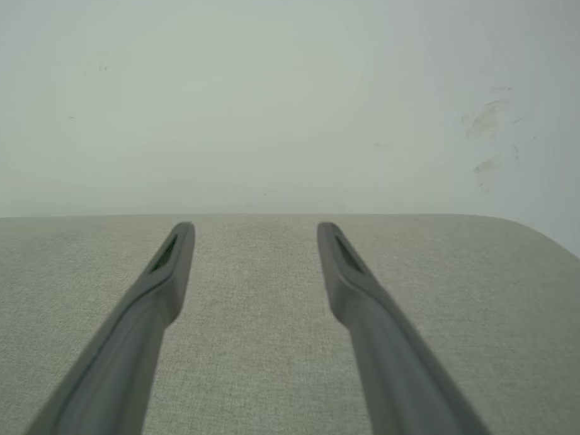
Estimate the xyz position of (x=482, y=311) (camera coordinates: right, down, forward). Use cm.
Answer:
(17.7, 8.7, 30.3)

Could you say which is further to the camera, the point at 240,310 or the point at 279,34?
the point at 279,34

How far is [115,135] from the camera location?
0.62 m

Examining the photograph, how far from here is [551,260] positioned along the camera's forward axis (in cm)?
38.5

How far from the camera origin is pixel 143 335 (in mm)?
67

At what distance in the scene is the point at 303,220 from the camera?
1.570ft

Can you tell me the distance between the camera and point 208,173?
0.66 m

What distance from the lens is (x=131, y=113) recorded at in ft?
1.98

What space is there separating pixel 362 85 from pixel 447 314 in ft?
1.44

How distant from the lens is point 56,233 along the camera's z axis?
1.456 ft

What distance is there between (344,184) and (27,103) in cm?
72.1

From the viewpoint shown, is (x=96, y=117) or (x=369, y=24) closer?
(x=369, y=24)

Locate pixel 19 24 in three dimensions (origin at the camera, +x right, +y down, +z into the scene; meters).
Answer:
(-0.544, -0.394, 0.528)

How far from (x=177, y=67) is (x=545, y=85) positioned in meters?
0.67

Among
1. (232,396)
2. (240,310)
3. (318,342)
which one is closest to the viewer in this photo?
(232,396)

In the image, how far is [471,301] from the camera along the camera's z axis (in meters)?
0.32

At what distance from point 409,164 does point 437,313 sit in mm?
410

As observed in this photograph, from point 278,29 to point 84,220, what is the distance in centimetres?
48.7

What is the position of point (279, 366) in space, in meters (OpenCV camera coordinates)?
(-0.008, 0.117, 0.241)

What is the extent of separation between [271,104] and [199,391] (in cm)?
51.6

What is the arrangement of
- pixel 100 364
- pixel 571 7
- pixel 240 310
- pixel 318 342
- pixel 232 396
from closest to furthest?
1. pixel 100 364
2. pixel 232 396
3. pixel 318 342
4. pixel 240 310
5. pixel 571 7

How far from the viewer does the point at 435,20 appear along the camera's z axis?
53.7 cm

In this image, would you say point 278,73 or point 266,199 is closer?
point 278,73
